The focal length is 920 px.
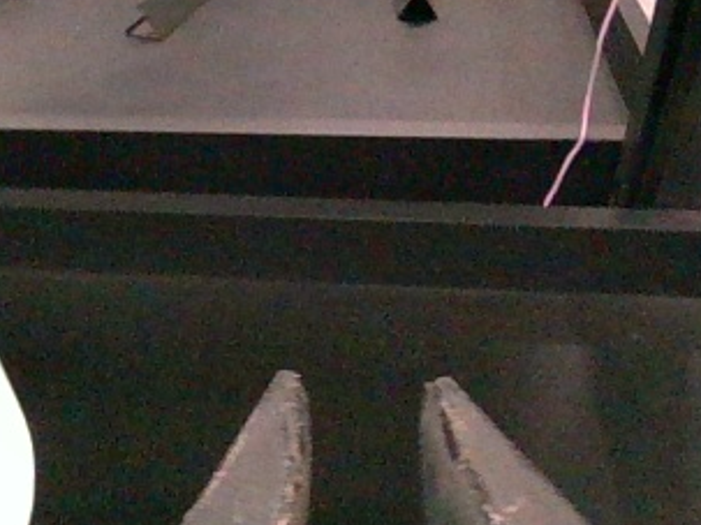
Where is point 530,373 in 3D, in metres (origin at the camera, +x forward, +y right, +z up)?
(0.691, 0.131, -0.080)

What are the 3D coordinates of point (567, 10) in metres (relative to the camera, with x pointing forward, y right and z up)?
(1.118, 0.262, 0.307)

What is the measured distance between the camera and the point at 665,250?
73.6 centimetres

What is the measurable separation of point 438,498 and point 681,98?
2.244 ft

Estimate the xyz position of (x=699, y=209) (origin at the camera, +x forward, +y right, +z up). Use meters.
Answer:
(0.763, 0.281, 0.044)

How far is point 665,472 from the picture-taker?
0.63m

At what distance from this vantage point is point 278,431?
8.5 centimetres

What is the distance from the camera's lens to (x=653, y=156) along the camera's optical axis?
750 millimetres

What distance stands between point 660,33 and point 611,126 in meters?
0.12

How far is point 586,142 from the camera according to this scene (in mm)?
800

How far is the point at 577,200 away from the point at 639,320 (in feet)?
0.46

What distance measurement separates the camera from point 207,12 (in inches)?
43.56

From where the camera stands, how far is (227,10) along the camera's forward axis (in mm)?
1113

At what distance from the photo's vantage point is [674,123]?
0.72 m

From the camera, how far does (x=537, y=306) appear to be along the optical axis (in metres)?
0.75
